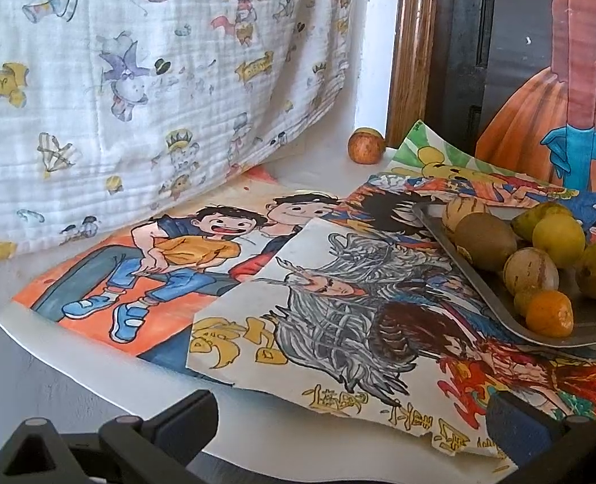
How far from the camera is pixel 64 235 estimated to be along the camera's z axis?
30.1cm

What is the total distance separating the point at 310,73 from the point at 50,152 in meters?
0.407

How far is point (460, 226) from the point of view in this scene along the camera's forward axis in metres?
0.359

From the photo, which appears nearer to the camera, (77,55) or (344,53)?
(77,55)

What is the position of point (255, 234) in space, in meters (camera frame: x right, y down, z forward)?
(-0.043, -0.008, 0.418)

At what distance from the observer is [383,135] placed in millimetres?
843

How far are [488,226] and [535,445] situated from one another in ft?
0.931

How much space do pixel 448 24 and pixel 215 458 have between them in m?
1.039

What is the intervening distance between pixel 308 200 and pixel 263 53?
19.2cm

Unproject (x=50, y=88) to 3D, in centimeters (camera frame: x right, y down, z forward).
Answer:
(-18.0, -11.4, 25.2)

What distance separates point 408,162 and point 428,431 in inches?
25.74

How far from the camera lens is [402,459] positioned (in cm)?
15.5

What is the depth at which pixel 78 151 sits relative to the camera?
0.941 ft

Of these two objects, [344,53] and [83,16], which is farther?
[344,53]

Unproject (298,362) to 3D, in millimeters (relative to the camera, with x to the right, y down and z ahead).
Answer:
(0, 62, 213)

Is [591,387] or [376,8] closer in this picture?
[591,387]

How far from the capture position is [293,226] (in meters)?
0.442

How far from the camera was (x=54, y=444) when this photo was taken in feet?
0.241

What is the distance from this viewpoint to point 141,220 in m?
0.381

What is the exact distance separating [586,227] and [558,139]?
1.670 feet

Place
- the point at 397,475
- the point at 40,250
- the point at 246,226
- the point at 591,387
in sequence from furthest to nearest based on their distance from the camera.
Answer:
the point at 246,226 > the point at 40,250 > the point at 591,387 > the point at 397,475

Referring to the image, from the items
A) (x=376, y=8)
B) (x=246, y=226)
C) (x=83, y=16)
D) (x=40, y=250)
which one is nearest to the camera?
(x=83, y=16)

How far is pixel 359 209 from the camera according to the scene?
19.81 inches
